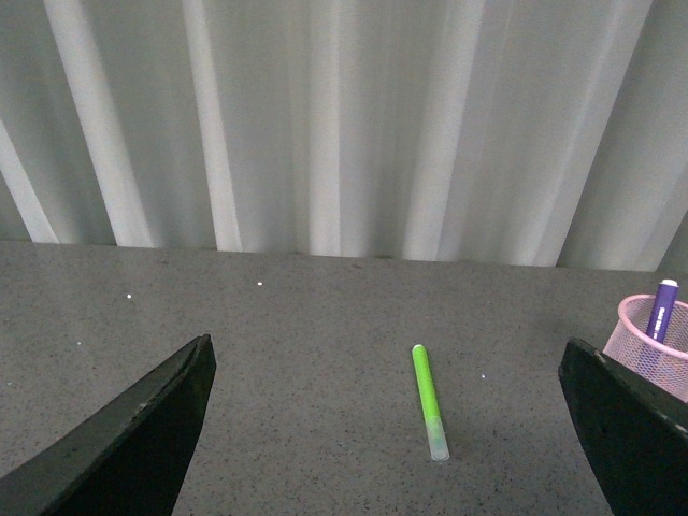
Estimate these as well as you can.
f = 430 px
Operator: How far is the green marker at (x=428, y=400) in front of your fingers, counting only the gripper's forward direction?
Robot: 21.3 cm from the fingertips.
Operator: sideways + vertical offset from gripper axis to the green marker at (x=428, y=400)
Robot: Go 7.3 cm right and 24.9 cm down.
